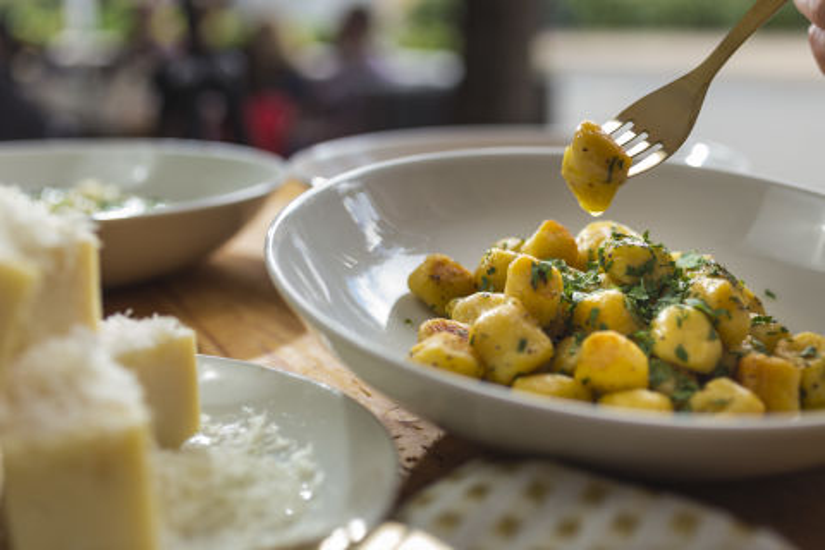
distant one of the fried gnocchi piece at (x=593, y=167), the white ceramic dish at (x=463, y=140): The white ceramic dish.
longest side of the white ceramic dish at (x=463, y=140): 26 cm.
